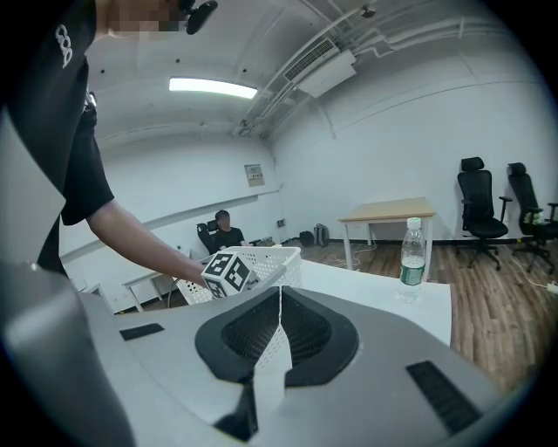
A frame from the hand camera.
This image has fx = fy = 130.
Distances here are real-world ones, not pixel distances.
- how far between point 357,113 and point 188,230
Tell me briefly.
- approx 3.69 meters
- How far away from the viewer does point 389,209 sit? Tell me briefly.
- I'd estimate 1.28 meters.
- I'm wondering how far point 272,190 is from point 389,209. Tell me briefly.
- The distance is about 2.69 meters.
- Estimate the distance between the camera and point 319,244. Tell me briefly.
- Around 2.82 meters.
